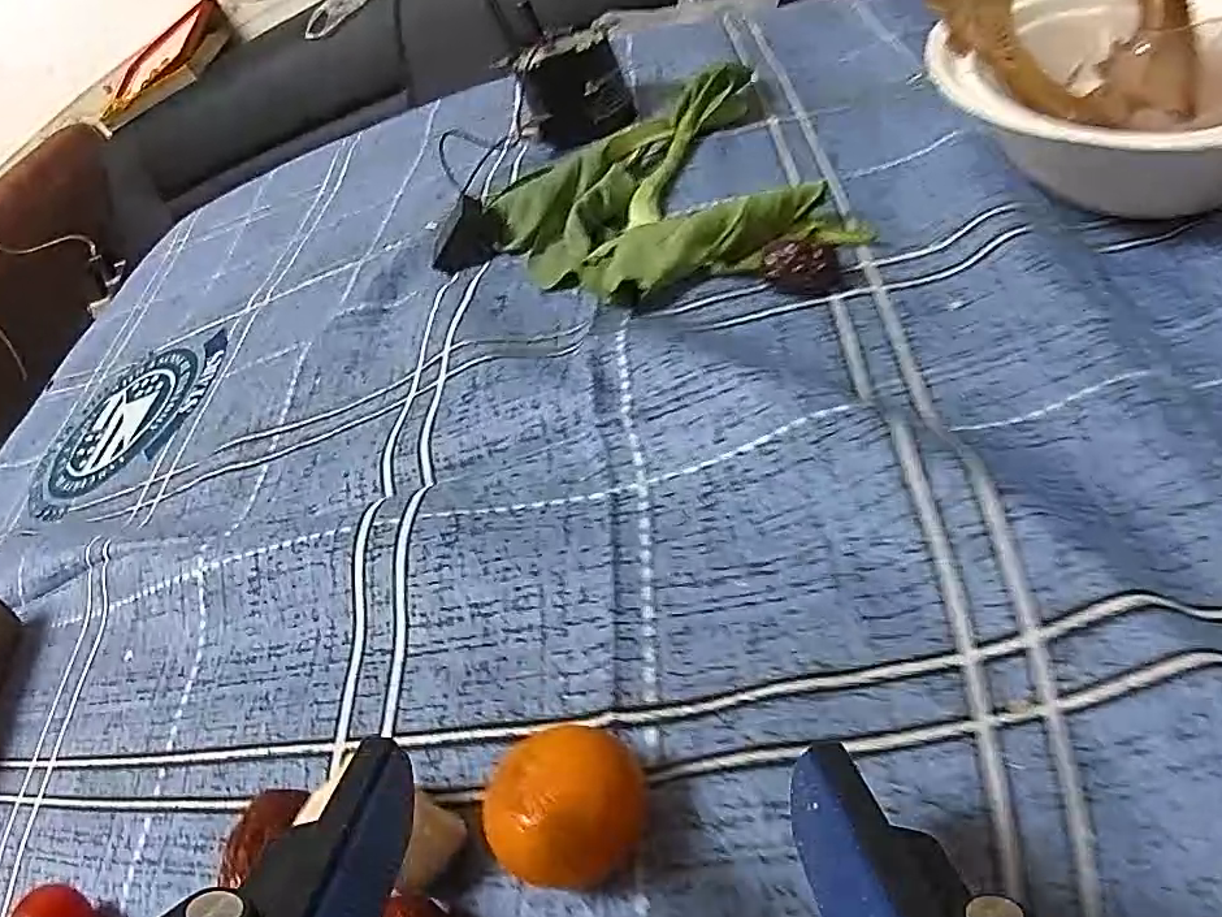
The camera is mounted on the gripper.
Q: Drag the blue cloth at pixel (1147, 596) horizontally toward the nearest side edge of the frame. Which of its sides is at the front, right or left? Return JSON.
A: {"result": "right"}
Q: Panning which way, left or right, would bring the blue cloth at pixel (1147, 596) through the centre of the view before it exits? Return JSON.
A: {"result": "right"}
